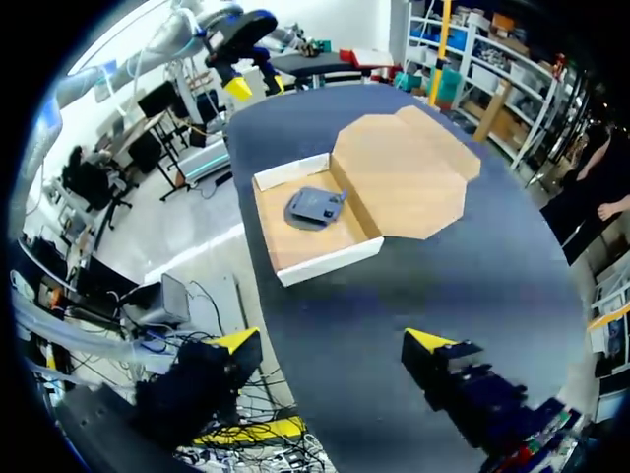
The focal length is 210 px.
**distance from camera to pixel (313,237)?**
Approx. 30.9 cm.

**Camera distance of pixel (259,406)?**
Approx. 71.2 cm.

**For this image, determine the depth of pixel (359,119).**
Approx. 32.9 cm.

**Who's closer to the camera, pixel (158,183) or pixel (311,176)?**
Pixel (311,176).

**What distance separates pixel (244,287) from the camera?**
Approx. 107.4 cm.

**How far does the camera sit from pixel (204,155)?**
Approx. 129.4 cm.

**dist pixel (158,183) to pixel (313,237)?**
Approx. 240.7 cm.

